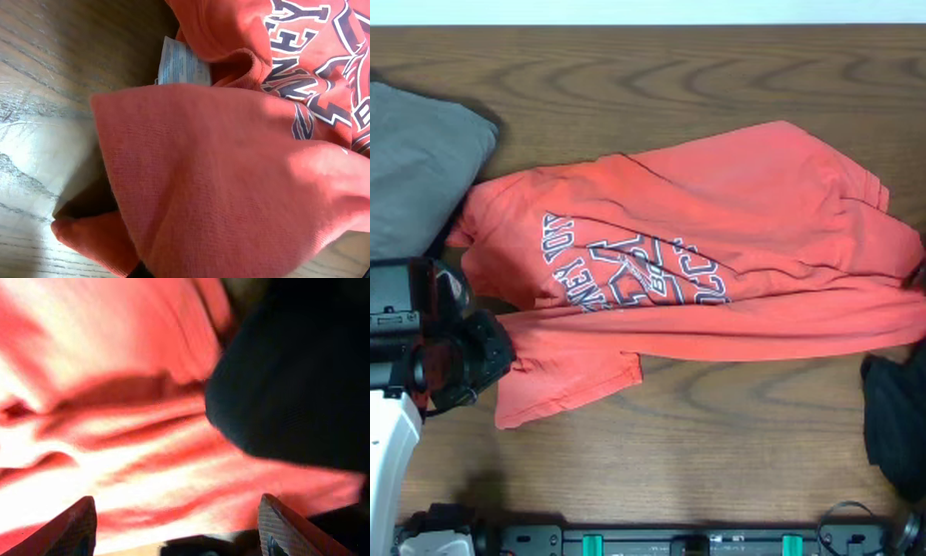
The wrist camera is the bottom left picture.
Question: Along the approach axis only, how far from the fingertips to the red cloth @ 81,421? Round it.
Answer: 7 cm

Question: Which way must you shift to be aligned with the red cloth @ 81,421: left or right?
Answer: left

